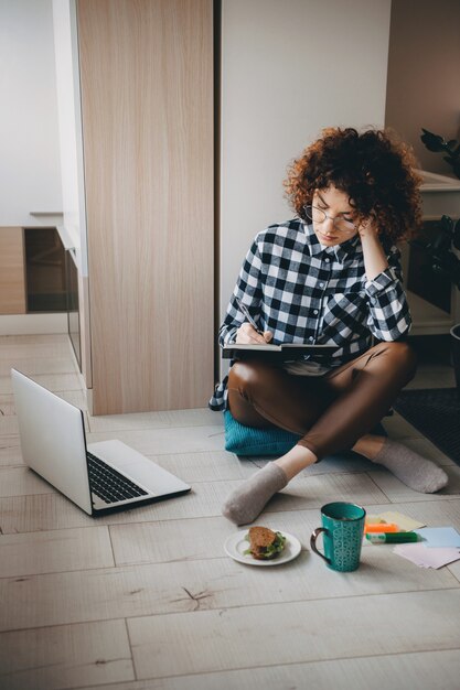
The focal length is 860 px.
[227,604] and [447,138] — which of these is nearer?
[227,604]

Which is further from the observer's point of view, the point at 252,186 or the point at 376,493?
the point at 252,186

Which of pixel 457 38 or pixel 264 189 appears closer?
pixel 264 189

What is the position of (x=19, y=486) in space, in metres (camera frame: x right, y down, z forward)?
(-0.61, 0.41, 2.49)

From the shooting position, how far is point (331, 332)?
268 cm

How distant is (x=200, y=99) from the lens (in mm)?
2877

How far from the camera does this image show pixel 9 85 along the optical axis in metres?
3.73

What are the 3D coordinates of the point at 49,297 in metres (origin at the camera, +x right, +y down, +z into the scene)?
(-0.86, -0.23, 4.09)

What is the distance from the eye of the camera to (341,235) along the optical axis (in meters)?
2.51

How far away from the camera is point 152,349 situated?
3.06m

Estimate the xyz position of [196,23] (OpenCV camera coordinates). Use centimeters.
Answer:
(-11, -105, 281)

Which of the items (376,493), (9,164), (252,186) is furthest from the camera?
(9,164)

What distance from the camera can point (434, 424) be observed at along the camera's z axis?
9.81 feet

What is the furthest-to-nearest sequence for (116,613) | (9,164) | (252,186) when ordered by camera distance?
(9,164)
(252,186)
(116,613)

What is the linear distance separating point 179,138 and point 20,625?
5.56ft

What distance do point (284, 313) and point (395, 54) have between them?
197 centimetres

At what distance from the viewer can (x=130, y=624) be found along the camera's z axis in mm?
1849

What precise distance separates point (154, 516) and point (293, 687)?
0.77 m

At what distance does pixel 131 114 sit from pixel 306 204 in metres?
0.68

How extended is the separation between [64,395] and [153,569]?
1348 mm

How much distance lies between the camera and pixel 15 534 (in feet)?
7.30

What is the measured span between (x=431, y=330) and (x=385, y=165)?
50.7 inches

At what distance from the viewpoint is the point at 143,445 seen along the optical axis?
2795 millimetres
